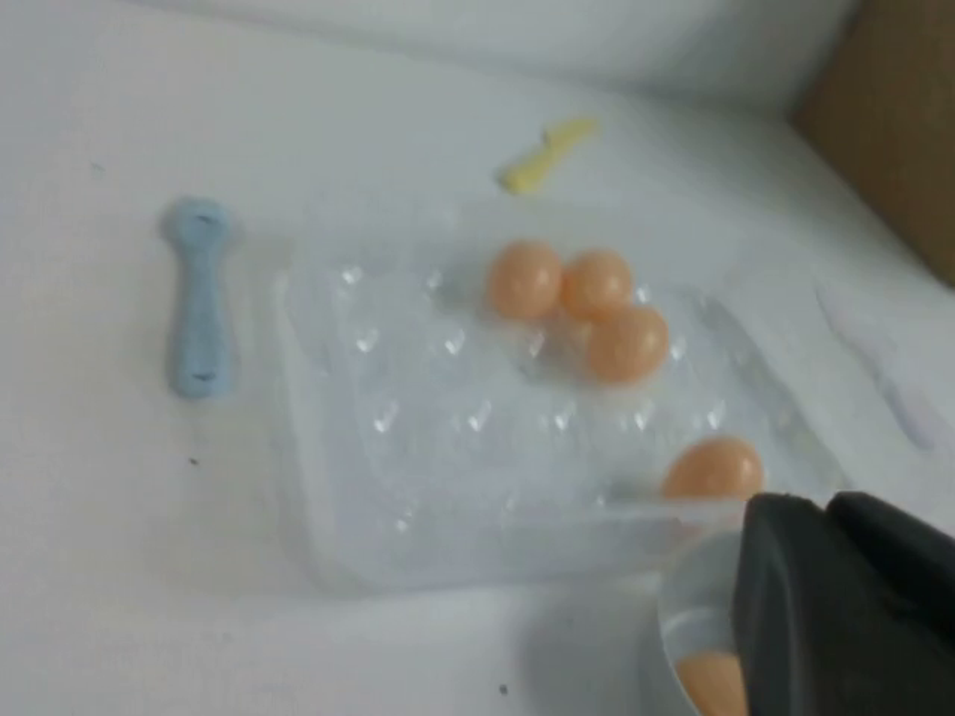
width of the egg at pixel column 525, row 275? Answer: 1.6 in
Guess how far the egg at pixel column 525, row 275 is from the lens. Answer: 19.9 in
